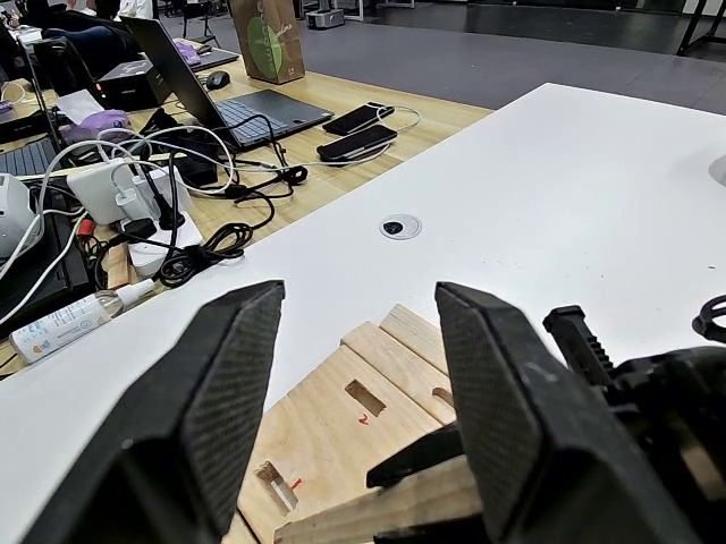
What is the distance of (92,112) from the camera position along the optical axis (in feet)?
2.706

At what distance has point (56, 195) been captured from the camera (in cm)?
57.5

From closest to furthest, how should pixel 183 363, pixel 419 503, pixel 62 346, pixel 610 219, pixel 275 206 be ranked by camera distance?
1. pixel 183 363
2. pixel 419 503
3. pixel 62 346
4. pixel 610 219
5. pixel 275 206

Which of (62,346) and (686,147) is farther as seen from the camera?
(686,147)

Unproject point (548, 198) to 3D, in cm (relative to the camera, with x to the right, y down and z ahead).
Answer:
(27.6, -12.0, 50.7)

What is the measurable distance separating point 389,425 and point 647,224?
433mm

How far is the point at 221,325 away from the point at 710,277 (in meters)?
0.512

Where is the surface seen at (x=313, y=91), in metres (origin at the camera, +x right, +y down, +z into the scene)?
(-0.141, -0.565, 1.028)

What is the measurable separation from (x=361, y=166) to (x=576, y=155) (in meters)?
0.374

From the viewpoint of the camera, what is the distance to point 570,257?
0.417 meters

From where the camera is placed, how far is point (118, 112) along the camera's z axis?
0.853 metres

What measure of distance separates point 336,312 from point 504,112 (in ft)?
2.101

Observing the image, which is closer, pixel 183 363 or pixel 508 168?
pixel 183 363

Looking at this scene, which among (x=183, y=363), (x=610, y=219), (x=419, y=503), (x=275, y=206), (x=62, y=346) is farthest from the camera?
(x=275, y=206)

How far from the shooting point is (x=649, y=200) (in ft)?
1.584

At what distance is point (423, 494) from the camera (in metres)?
0.103

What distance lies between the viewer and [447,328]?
0.307 ft

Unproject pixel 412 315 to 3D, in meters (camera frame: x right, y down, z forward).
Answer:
(0.051, 0.035, 0.345)

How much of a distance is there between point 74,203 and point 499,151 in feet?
2.428

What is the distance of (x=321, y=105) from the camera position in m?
0.921

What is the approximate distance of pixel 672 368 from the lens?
0.285 ft

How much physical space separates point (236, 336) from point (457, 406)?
55 millimetres
